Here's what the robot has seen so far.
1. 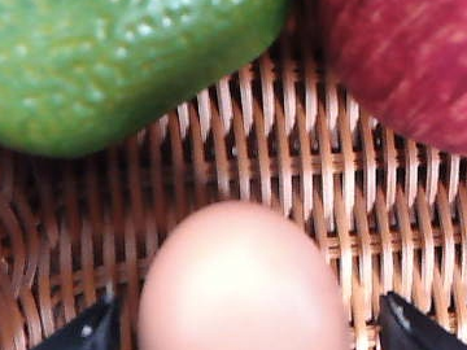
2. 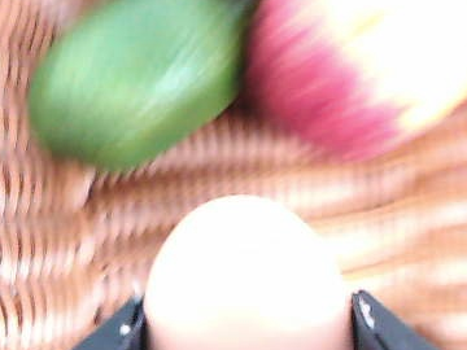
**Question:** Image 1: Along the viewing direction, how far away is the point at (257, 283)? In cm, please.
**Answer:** 11.0

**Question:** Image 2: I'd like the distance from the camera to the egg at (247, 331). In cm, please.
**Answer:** 10.7

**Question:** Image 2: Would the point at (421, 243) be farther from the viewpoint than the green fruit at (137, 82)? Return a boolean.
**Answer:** True

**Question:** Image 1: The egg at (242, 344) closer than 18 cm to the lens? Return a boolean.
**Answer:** True

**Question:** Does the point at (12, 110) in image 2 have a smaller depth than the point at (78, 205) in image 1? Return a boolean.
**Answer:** False

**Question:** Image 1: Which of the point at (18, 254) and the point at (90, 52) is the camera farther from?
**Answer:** point at (18, 254)

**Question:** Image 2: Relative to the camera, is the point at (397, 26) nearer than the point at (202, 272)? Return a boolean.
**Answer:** False

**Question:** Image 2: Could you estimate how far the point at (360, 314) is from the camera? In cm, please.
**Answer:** 11.4

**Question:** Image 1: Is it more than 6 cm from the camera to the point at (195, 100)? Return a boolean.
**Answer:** True

